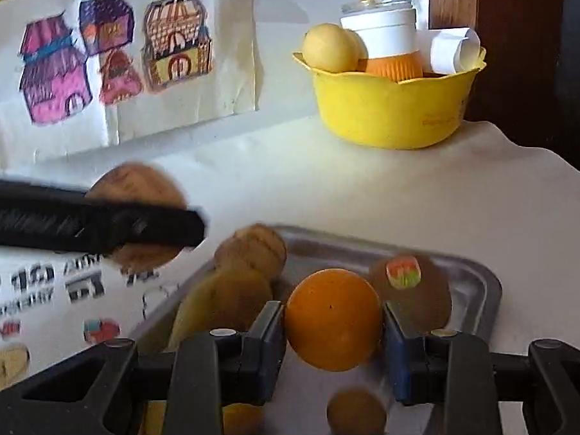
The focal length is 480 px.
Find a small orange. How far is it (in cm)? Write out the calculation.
Pixel: (333, 313)
Opposite edges: (333, 268), (333, 371)
Span in the image = 371 - 268 = 103 px
Physical span ≈ 3.0 cm
Depth = focal length × physical span / span in the image = 480 × 3.0 / 103 = 14.0 cm
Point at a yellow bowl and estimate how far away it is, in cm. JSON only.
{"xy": [368, 110], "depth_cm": 48.3}
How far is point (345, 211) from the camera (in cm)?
42.7
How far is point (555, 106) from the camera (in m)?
0.727
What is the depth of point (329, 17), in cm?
59.4
